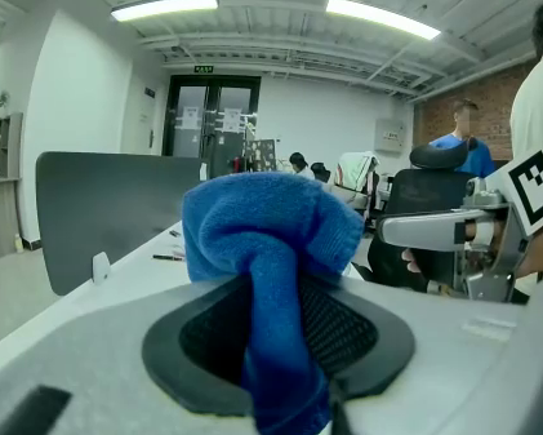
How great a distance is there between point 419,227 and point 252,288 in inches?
5.84

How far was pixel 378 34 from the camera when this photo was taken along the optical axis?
170.7cm

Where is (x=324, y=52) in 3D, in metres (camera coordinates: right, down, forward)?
(0.802, -2.364, 2.154)

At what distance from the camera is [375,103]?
3.210m

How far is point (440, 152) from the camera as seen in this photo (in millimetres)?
683

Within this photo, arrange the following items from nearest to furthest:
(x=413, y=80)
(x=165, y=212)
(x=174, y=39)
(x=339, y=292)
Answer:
(x=339, y=292), (x=165, y=212), (x=174, y=39), (x=413, y=80)

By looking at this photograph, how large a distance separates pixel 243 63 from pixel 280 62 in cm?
68.4

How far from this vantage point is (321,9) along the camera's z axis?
1.281 m

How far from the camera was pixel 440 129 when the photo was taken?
2.490 metres

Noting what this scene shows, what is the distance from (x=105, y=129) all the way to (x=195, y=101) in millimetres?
1983

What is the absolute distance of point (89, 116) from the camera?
1600 millimetres

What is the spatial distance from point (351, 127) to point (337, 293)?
4.023 metres

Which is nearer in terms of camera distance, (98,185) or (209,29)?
(98,185)

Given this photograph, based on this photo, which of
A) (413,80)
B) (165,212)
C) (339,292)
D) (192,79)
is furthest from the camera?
(192,79)

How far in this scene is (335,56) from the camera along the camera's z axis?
95.14 inches

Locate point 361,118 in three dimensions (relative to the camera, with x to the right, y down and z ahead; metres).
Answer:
(1.804, -1.891, 3.301)

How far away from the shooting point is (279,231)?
0.320 ft

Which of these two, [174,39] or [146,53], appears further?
[146,53]

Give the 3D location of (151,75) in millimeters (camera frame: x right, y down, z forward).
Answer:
(-2138, -2397, 2498)

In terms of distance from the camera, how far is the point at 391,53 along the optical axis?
1.997 metres

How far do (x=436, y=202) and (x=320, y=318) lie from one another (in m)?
0.897

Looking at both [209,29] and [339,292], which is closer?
[339,292]

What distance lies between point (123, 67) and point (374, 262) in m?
3.612
